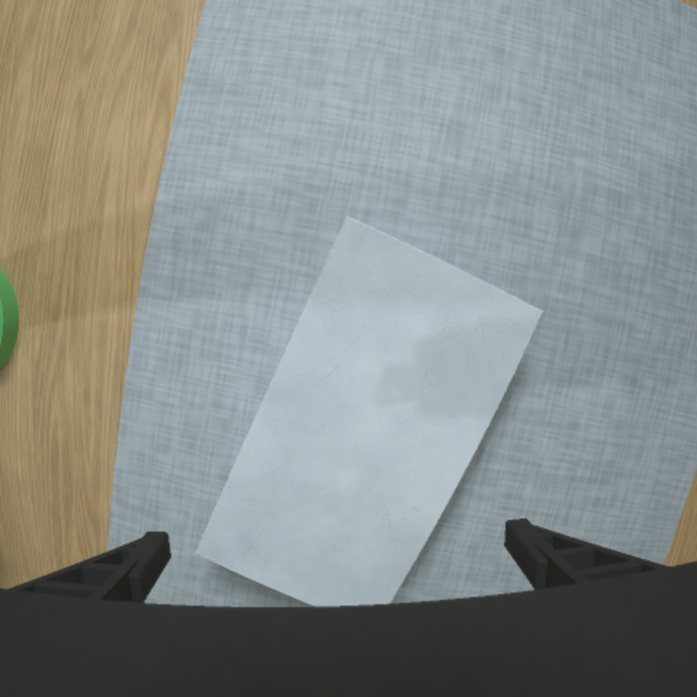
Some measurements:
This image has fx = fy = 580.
Input: Quick one: lateral offset from the jaws to the box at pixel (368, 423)? A rough figure will do.
Output: Right: 18 mm
Input: What's the approach distance from the fingertips to the box? A rough figure will do.
Output: Approx. 145 mm
Input: How far ahead of the fingertips, along the approach axis, is the spot at pixel (678, 89)? A rough figure will do.
Output: Approx. 185 mm
Input: Does the end effector have to travel left to line up with the spot at pixel (678, 89)? Reply YES or NO.
Output: NO
Input: Where is the box vertically relative to where my hand is pointing, in the wrist camera image? A rough figure will do.
Output: Up: 3 mm
Input: How much higher or lower than the tool line is the spot at pixel (678, 89), as seen by the wrist camera? A rough figure will do.
Output: Up: 216 mm
